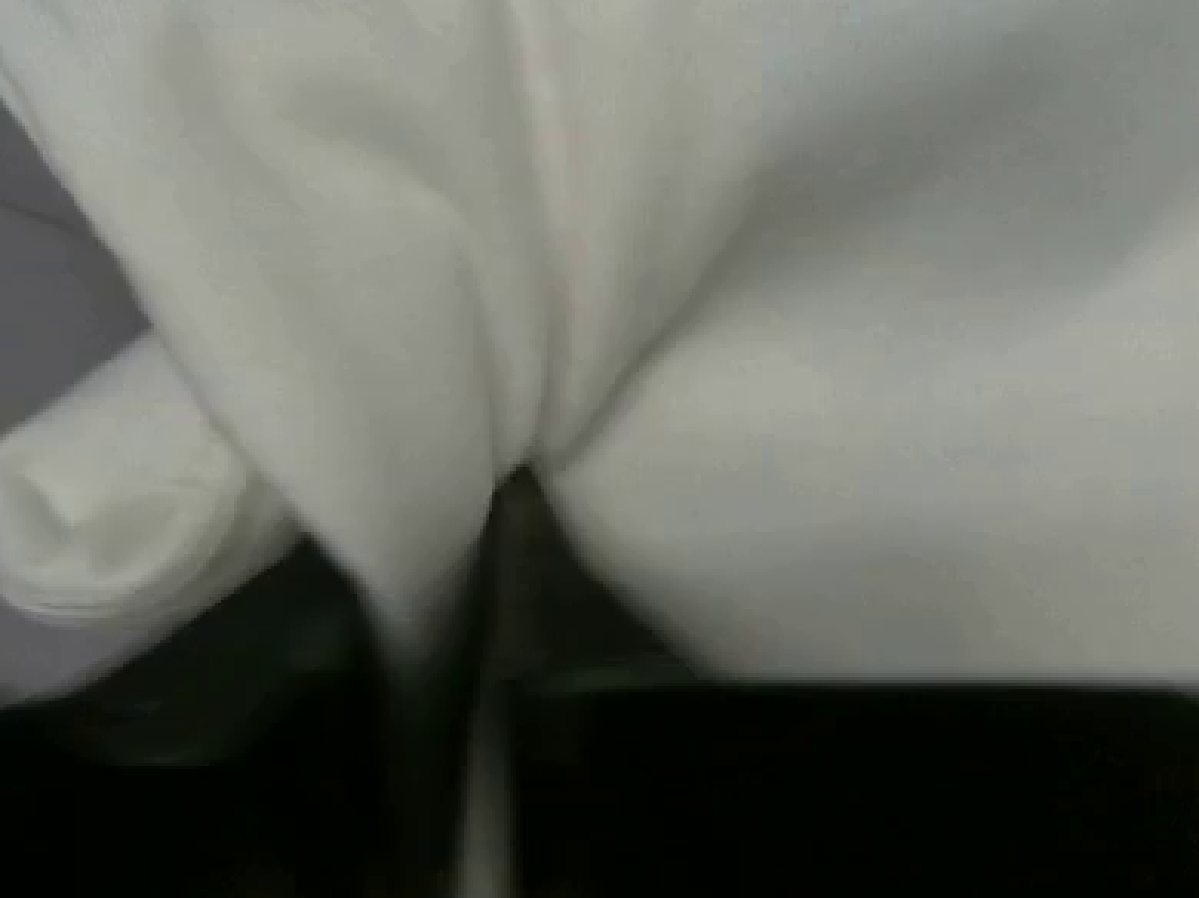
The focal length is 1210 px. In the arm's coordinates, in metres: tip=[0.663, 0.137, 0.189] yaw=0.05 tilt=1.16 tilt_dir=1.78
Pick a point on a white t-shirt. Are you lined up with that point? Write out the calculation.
White t-shirt: at (456, 256)
Where the gripper would land if lowered straight down: (449, 494)
Error right in the picture ≈ 0.017 m
Error up in the picture ≈ 0.016 m
Picture right, in the arm's axes = (cos(yaw), sin(yaw)) = (cos(0.05), sin(0.05)) = (0.999, 0.050)
Picture up, in the arm's axes = (-sin(yaw), cos(yaw)) = (-0.050, 0.999)
Move = error right * picture right + error up * picture up = 0.017 * (0.999, 0.050) + 0.016 * (-0.050, 0.999) = (0.016, 0.017) m
Target = tip + move = (0.663, 0.137) + (0.016, 0.017) = (0.679, 0.154) m
Length of the move = sqrt(0.016^2 + 0.017^2) = 0.023 m
Lined up (within 0.02 m)? 0.023 >= 0.02, so no
